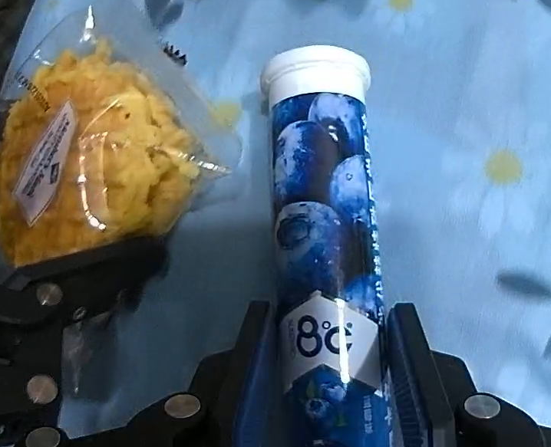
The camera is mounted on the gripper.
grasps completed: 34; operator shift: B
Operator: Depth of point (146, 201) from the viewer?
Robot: approximately 13.7 centimeters
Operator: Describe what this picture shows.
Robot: A blue tube with a white cap and blueberry pictures lies between black gripper fingers on a light blue flowered cloth, next to a clear bag of yellow pieces.
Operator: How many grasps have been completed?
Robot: 34 grasps
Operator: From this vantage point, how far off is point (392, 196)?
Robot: approximately 13.9 centimeters
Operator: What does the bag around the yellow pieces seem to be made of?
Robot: Clear plastic
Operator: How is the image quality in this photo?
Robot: The picture is a bit soft and dim, with some glare on the shiny surfaces.
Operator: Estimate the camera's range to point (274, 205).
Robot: approximately 12.2 centimeters
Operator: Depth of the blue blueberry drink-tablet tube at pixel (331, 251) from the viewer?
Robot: approximately 11.1 centimeters
